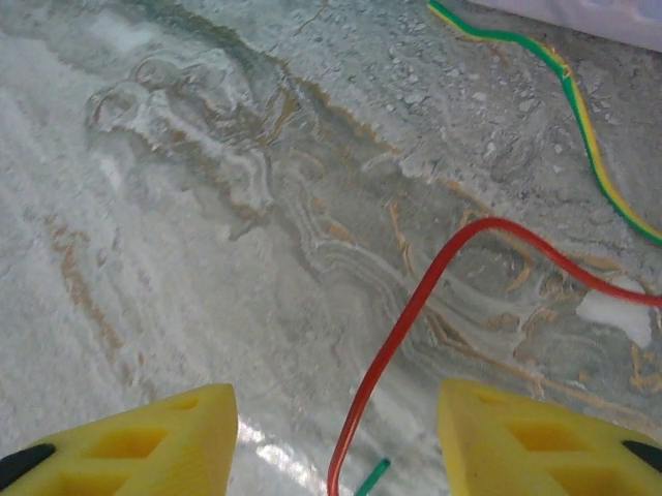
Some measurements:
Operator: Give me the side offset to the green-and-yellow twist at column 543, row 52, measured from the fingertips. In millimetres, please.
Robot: Right 71 mm.
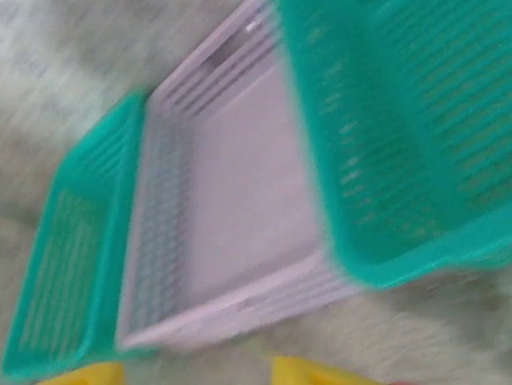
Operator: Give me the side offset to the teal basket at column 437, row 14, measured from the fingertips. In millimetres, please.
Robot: Right 204 mm.
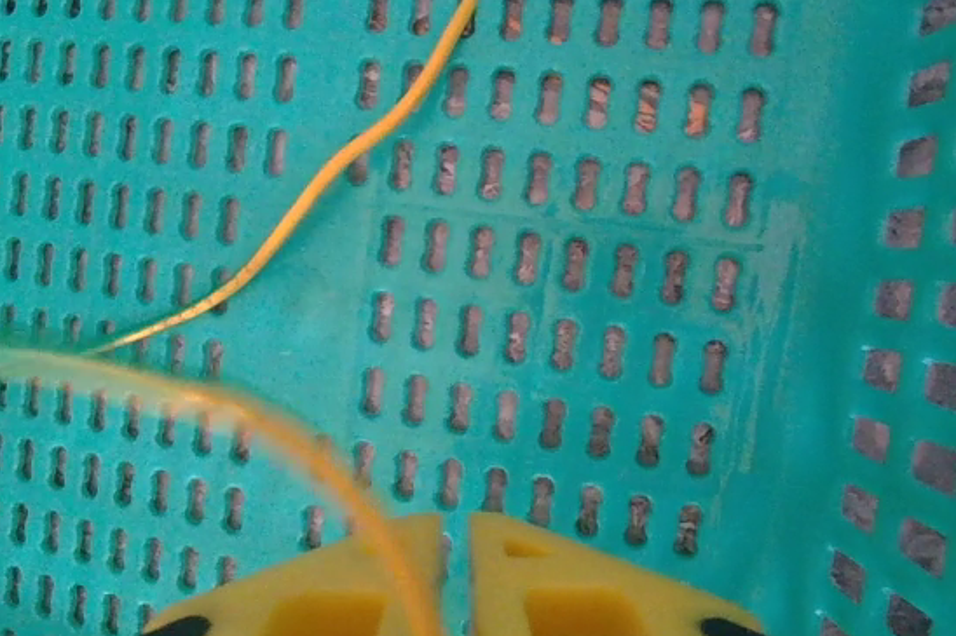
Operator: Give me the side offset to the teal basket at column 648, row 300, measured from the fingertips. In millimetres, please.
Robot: Right 34 mm.
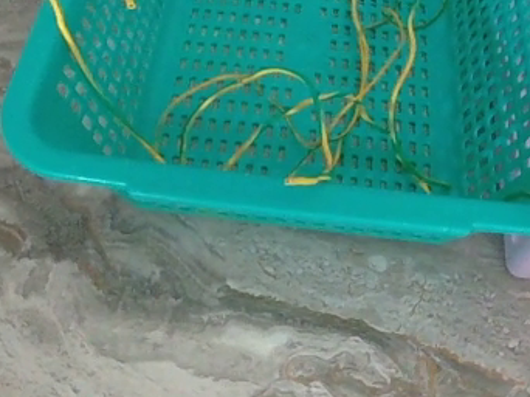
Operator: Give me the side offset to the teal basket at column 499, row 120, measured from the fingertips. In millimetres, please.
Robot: Right 120 mm.
